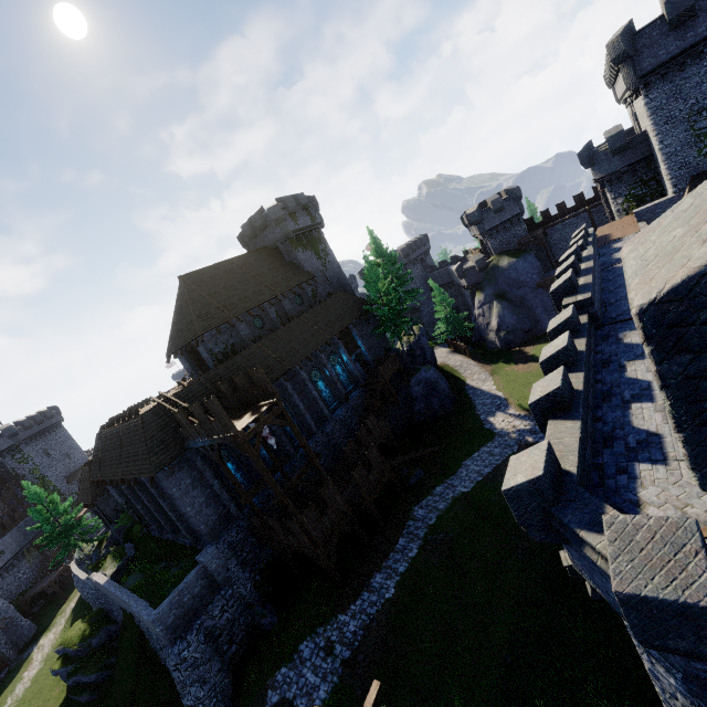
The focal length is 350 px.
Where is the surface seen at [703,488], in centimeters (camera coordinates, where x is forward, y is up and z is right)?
(204, -78, 201)

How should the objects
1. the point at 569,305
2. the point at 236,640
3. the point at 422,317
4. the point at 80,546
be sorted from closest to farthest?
the point at 569,305, the point at 236,640, the point at 80,546, the point at 422,317

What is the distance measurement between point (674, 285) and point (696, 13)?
38.0 meters

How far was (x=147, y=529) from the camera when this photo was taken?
29078 millimetres

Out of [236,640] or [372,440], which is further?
[372,440]

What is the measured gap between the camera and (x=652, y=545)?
6.12 meters

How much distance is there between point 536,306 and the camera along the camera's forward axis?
44344mm

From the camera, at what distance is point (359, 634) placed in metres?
17.5

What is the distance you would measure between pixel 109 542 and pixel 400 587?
29594mm

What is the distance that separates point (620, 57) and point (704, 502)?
33.6 meters

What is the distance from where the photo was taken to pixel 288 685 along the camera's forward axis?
55.4 feet

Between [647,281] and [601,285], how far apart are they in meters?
24.8

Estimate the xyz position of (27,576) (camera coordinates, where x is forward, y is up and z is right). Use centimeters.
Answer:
(4753, -2993, -4389)

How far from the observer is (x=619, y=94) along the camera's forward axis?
126 feet

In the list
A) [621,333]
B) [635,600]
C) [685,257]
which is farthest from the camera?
[621,333]

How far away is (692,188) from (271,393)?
1395 inches

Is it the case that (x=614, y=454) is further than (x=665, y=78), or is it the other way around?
(x=665, y=78)

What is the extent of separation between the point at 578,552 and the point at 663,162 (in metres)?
34.1

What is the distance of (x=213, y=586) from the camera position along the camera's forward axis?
21000mm

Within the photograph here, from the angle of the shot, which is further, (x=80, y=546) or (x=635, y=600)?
(x=80, y=546)

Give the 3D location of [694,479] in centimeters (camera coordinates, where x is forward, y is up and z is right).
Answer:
(205, -73, 198)

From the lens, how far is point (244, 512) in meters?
24.0

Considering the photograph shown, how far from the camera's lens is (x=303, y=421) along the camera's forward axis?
29812mm
